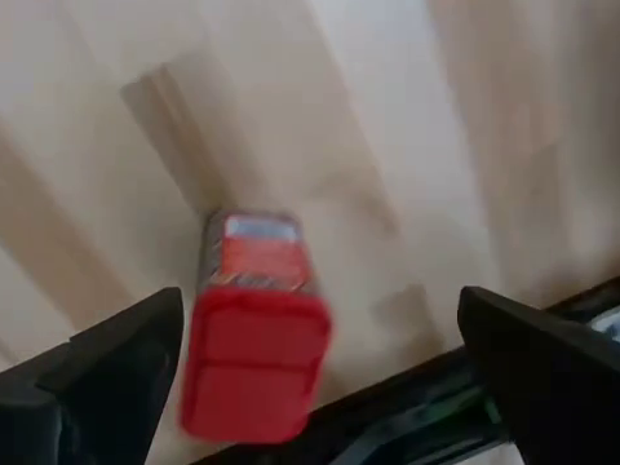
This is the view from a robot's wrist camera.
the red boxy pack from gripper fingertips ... 3 cm.
